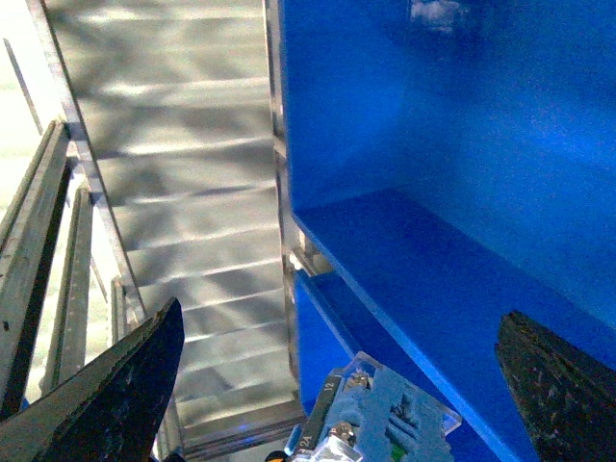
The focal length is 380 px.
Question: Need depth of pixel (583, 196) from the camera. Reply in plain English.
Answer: The estimated depth of pixel (583, 196) from the camera is 327 mm.

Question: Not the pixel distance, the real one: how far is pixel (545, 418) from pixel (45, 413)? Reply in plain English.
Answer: distance from pixel (545, 418) to pixel (45, 413) is roughly 97 mm

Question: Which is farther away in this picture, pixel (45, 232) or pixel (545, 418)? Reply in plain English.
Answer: Checking pixel (45, 232) against pixel (545, 418), the farther from the camera turns out to be pixel (45, 232).

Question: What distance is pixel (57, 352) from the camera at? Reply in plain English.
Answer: The distance from the camera to pixel (57, 352) comes out to 515 mm.

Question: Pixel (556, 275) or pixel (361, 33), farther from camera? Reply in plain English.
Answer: Comparing pixel (556, 275) with pixel (361, 33), the object at greater depth is pixel (361, 33).

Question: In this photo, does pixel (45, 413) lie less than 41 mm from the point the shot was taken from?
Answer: No

